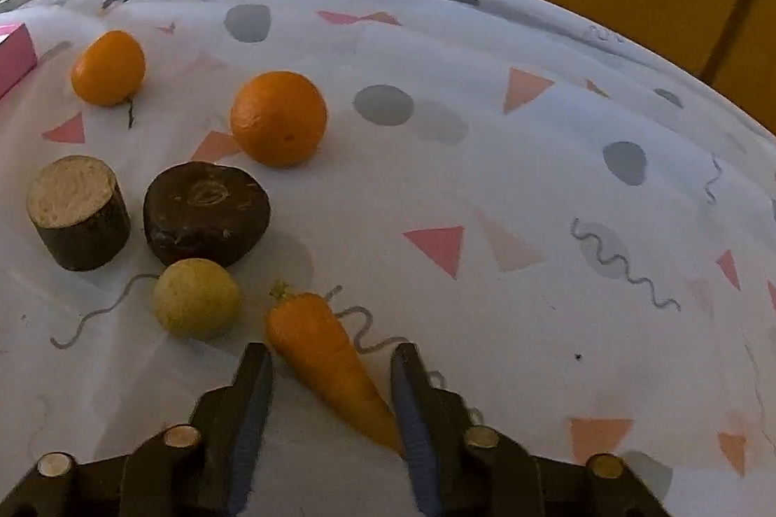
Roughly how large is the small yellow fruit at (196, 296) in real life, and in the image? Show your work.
True span ≈ 2.3 cm
Endpoints: (196, 258), (196, 338)
Span in the image = 338 − 258 = 80 px
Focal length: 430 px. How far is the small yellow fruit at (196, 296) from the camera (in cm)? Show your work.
Distance from the camera = focal length × true span ÷ span in the image = 430 × 2.3 ÷ 80 = 12.4 cm
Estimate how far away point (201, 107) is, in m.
0.197
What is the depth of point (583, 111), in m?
0.193
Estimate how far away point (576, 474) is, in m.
0.066
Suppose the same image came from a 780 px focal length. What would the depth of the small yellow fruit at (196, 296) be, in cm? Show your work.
Distance from the camera = focal length × true span ÷ span in the image = 780 × 2.3 ÷ 80 = 22.4 cm
